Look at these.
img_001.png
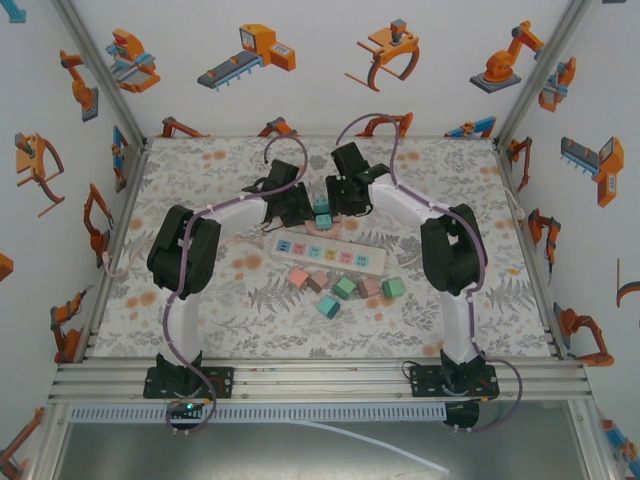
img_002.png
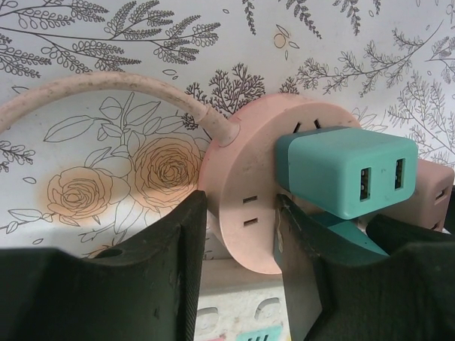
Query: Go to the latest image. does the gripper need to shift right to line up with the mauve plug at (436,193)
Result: Yep.
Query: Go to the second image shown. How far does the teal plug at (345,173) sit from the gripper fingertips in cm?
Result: About 6.1 cm.
